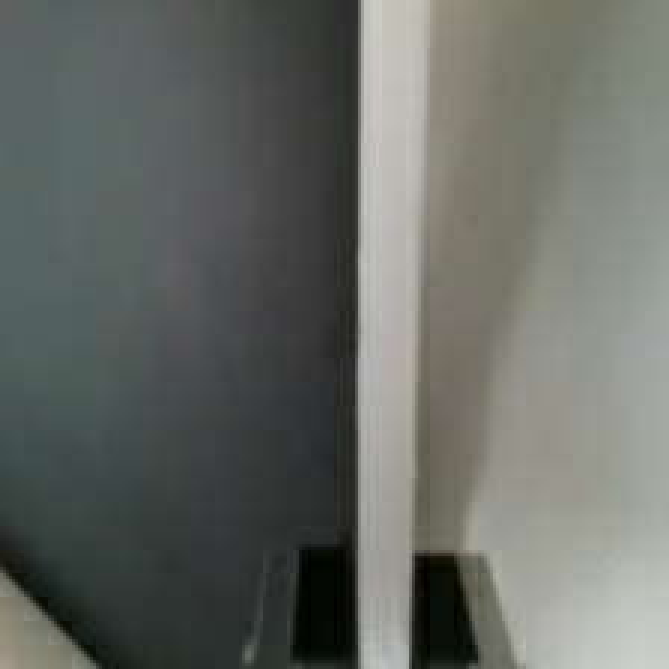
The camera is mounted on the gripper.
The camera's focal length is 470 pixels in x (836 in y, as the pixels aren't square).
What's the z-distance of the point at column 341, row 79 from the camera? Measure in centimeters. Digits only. 10.8
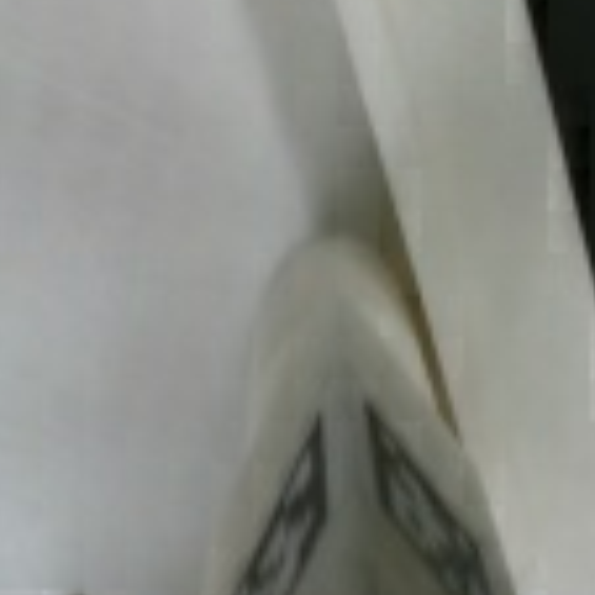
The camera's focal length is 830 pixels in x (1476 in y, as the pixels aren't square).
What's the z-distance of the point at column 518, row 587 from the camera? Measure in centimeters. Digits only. 14.5
